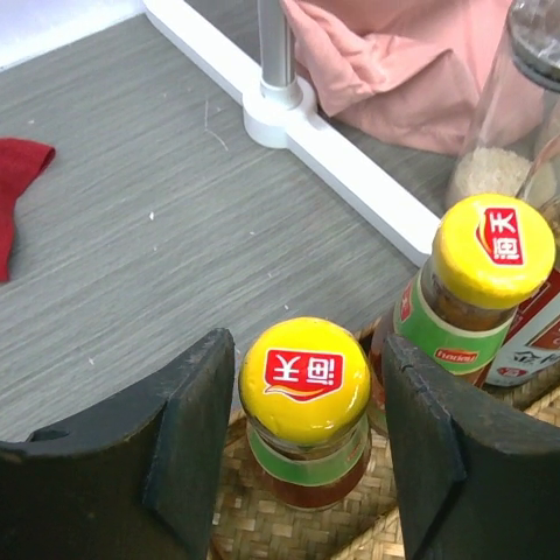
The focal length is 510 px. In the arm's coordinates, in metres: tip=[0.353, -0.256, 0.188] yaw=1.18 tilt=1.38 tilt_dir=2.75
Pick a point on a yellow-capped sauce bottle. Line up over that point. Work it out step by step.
Yellow-capped sauce bottle: at (306, 364)
Where the gripper would land: (306, 343)
Gap right in the picture ≈ 0.000 m
Gap up in the picture ≈ -0.015 m
Picture right, in the arm's axes = (cos(yaw), sin(yaw)) = (cos(1.18), sin(1.18)) = (0.381, 0.925)
Picture up, in the arm's axes = (-sin(yaw), cos(yaw)) = (-0.925, 0.381)
Move = gap right · picture right + gap up · picture up = 0.000 · (0.381, 0.925) + (-0.015) · (-0.925, 0.381) = (0.014, -0.006) m
Target = tip + move = (0.353, -0.256) + (0.014, -0.006) = (0.367, -0.262) m
Length of the move = √(0.014² + (-0.006)²) = 0.015 m
Already lined up (within 0.02 m)? 0.015 < 0.02, so yes
